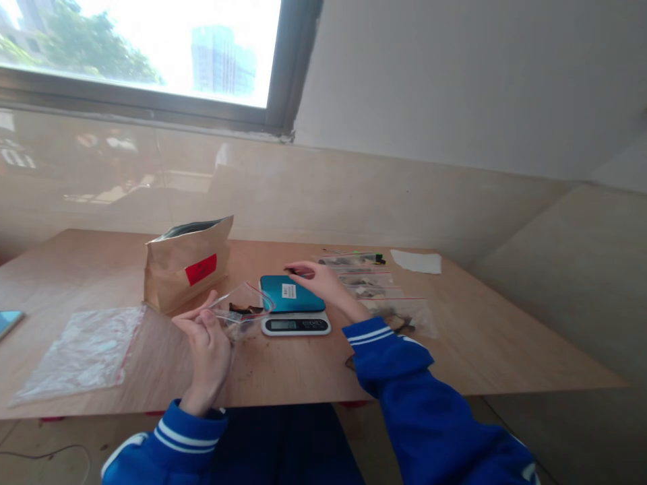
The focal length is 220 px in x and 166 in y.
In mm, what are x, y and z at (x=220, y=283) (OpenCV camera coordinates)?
(-237, 129, 460)

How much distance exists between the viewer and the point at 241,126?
46.3cm

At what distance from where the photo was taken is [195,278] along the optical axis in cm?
35.3

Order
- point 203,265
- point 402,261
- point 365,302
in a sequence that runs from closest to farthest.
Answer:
point 203,265 < point 365,302 < point 402,261

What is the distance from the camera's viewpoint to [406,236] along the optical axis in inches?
32.50

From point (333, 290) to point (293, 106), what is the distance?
0.52m

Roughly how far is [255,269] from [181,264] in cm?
25.8

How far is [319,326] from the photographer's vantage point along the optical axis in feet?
1.38

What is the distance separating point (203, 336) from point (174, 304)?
0.18 meters

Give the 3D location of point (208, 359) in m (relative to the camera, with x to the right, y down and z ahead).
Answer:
(-0.136, 0.189, 0.233)

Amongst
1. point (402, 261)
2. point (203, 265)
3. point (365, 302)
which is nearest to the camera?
point (203, 265)

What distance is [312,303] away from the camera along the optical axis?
0.45m

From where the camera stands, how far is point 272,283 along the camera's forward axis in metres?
0.47

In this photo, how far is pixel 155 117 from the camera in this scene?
39.5 cm

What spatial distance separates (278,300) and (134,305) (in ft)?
0.94

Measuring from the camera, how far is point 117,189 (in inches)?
71.00

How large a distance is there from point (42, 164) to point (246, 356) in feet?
6.43

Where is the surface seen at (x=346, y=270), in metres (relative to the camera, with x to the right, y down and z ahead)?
(0.056, 0.099, 0.588)

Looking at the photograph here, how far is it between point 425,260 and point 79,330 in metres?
0.88

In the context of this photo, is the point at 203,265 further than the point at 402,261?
No

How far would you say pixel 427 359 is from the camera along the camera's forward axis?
29.2 cm
